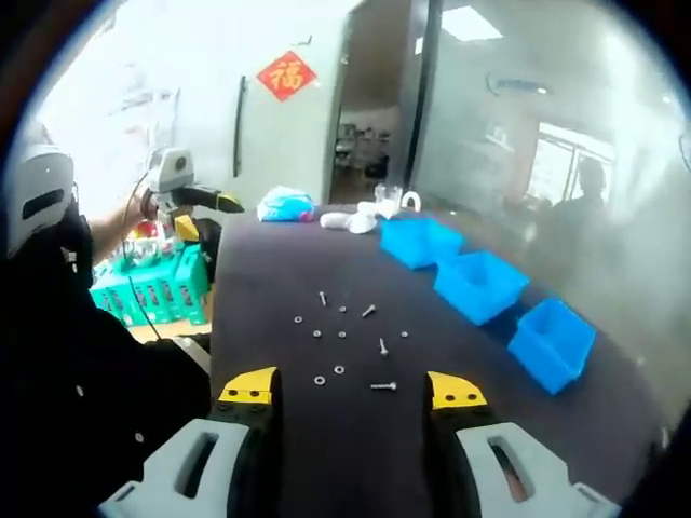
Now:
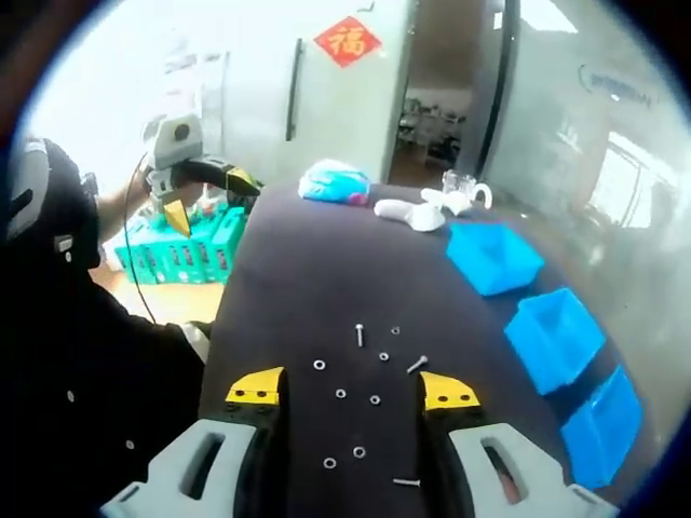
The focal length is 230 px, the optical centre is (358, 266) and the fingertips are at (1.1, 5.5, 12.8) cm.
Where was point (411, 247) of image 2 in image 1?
[353, 245]
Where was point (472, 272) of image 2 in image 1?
[402, 254]
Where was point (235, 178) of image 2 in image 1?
[225, 200]
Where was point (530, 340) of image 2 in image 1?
[458, 289]
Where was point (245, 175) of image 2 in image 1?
[232, 197]
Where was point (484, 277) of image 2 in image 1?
[412, 256]
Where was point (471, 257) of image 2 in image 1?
[400, 244]
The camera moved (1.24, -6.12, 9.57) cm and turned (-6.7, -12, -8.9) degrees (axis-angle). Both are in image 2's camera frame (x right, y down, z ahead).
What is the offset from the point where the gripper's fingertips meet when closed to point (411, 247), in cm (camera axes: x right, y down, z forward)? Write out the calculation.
In image 1: (353, 245)
Lens distortion: small
Without the rotation = (353, 245) rotated by (6.7, 12, 8.9) degrees = (408, 220)
Parallax in y = 220 - 247 = -27 px
Pixels from centre = 220 - 266 = -46 px
Depth = (focal length × move down - pixels from centre × move ahead) / parallax = (230 × (-6.12) - (-46) × 9.57) / (-27) = (-1407.6 - (-440.22)) / (-27) = -967.38 / (-27) = 35.8 cm
Right of the camera ≈ 8.6 cm
Down from the camera ≈ -3.0 cm
Offset = (right, down, depth) - fingertips = (8.6, -3.0, 35.8) - (1.1, 5.5, 12.8) = (7.5, -8.5, 23.0) cm
Is that point where the fingertips would close? no
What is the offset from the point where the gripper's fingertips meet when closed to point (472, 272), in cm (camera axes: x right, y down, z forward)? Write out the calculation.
In image 1: (402, 254)
Lens distortion: small
Without the rotation = (402, 254) rotated by (6.7, 12, 8.9) degrees = (459, 237)
Parallax in y = 237 - 272 = -35 px
Pixels from centre = 237 - 266 = -29 px
Depth = (focal length × move down - pixels from centre × move ahead) / parallax = (230 × (-6.12) - (-29) × 9.57) / (-35) = (-1407.6 - (-277.53)) / (-35) = -1130.07 / (-35) = 32.3 cm
Right of the camera ≈ 17.6 cm
Down from the camera ≈ 0.9 cm
Offset = (right, down, depth) - fingertips = (17.6, 0.9, 32.3) - (1.1, 5.5, 12.8) = (16.5, -4.6, 19.5) cm
Is that point where the fingertips would close? no
